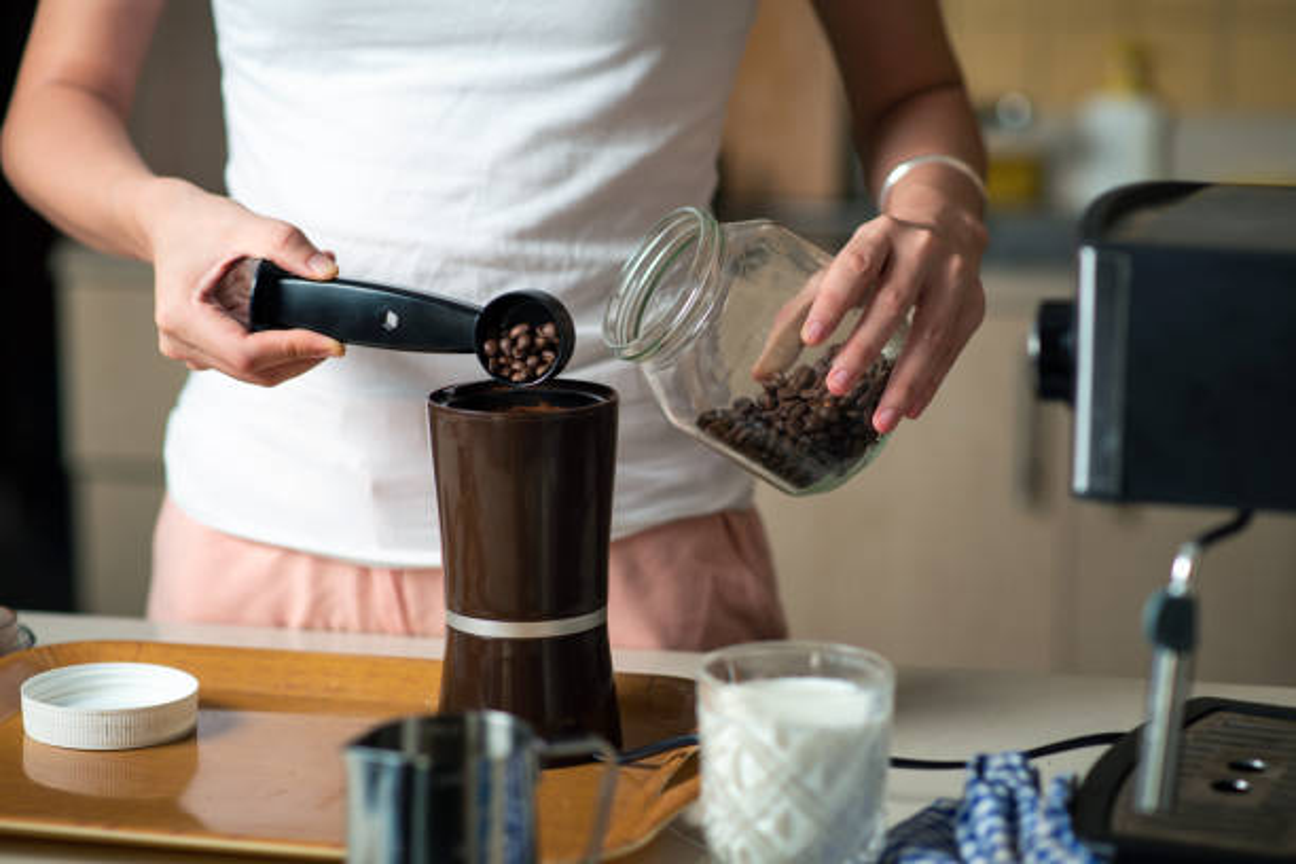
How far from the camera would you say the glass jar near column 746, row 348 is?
4.1 ft
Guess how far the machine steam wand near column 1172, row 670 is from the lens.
3.4 ft
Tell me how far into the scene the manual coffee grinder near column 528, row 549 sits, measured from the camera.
3.9 ft
